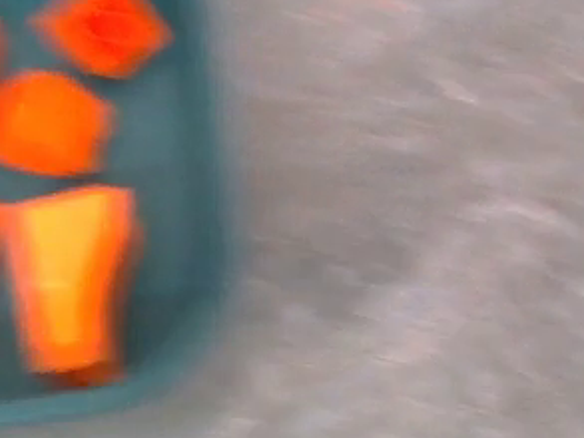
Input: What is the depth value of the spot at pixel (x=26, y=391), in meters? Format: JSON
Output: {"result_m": 0.289}
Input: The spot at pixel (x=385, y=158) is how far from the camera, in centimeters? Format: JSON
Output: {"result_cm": 34.2}
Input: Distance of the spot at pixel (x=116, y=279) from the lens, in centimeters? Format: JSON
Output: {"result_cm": 29.2}
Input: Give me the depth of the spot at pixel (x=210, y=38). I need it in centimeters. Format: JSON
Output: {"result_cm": 28.9}
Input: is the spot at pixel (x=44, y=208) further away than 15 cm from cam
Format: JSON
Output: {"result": true}
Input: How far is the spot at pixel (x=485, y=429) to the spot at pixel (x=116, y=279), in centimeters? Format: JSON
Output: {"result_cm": 15.0}
